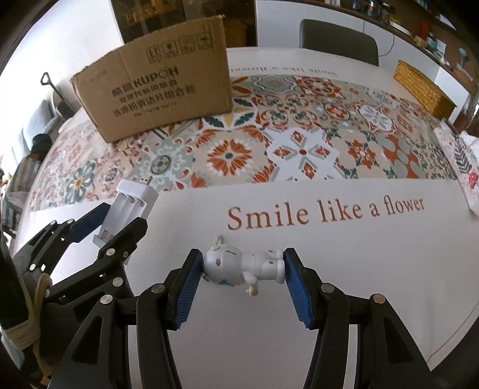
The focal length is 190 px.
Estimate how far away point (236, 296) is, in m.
0.146
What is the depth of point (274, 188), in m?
0.191
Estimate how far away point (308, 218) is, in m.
0.173
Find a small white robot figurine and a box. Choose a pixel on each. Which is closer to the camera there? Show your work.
Small white robot figurine: pixel (225, 265), depth ≈ 9.9 cm
Box: pixel (170, 74), depth ≈ 17.9 cm
Compare the depths: 9.9 < 17.9
Closer: small white robot figurine
